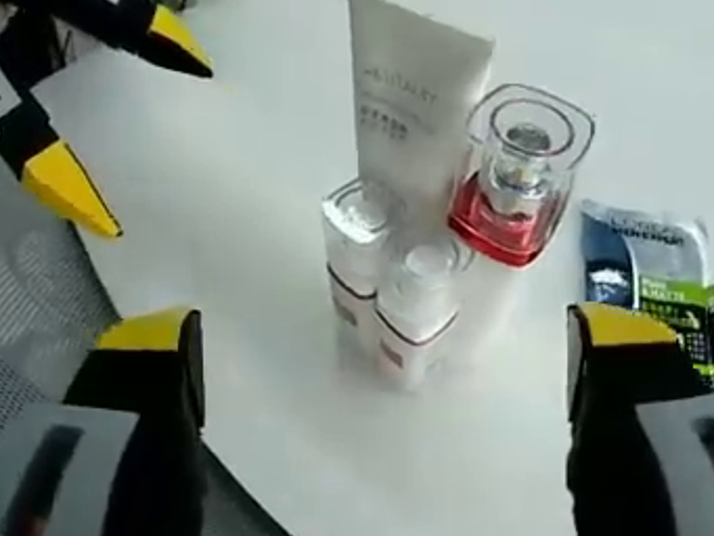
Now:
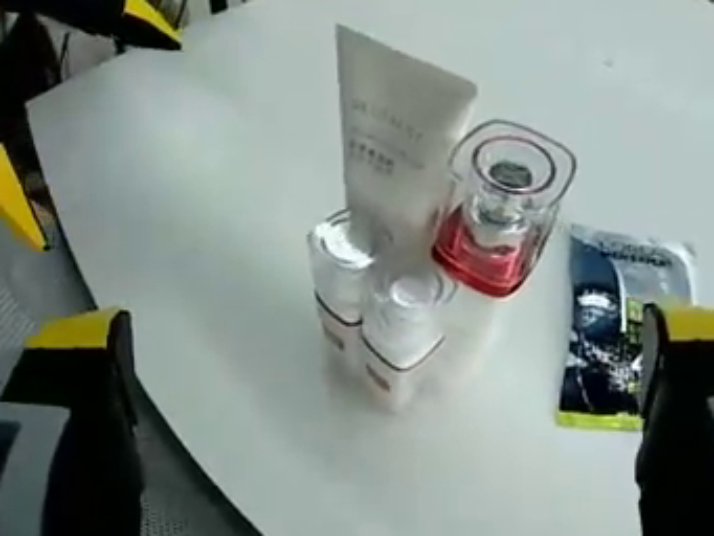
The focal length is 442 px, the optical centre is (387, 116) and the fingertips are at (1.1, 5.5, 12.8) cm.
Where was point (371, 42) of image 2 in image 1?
[384, 5]
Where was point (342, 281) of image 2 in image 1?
[355, 253]
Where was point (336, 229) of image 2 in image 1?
[347, 200]
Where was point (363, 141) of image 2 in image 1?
[375, 106]
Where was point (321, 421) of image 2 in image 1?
[332, 401]
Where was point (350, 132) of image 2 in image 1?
[362, 99]
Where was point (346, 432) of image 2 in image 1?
[357, 411]
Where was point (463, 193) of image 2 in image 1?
[481, 157]
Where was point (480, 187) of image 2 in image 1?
[499, 149]
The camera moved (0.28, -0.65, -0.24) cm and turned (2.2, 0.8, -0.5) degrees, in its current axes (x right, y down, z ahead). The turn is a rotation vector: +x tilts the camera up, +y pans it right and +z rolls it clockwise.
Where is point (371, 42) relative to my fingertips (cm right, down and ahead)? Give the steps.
In image 1: (384, 5)
Lens distortion: too large to triangulate
Depth ≈ 15.0 cm
Right of the camera = (x - centre x) × depth / focal length = (371 - 387) × 15.0 / 442 = -0.5 cm
Down from the camera = (y - centre y) × depth / focal length = (42 - 116) × 15.0 / 442 = -2.5 cm
Offset = (right, down, depth) - fingertips = (-0.5, -2.5, 15.0) - (1.1, 5.5, 12.8) = (-1.6, -8.0, 2.2) cm
Between the fingers? no
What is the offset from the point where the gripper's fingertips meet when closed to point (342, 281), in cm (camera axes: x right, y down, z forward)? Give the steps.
In image 1: (355, 253)
Lens distortion: too large to triangulate
Depth ≈ 15.9 cm
Right of the camera ≈ -1.7 cm
Down from the camera ≈ 6.3 cm
Offset = (right, down, depth) - fingertips = (-1.7, 6.3, 15.9) - (1.1, 5.5, 12.8) = (-2.8, 0.8, 3.1) cm
Between the fingers? no
